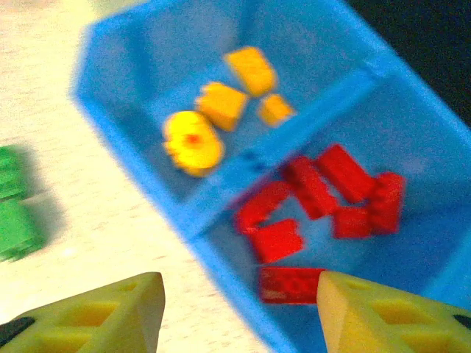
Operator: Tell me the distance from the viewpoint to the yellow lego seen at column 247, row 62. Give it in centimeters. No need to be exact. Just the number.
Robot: 33
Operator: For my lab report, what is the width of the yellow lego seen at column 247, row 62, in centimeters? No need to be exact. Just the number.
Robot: 4
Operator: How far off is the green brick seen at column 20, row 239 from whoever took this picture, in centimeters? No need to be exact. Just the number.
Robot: 23
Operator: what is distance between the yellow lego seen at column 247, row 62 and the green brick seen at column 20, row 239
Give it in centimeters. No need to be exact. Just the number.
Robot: 28
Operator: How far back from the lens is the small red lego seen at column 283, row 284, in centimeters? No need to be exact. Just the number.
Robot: 26
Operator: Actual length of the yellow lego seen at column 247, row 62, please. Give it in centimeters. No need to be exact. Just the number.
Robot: 6
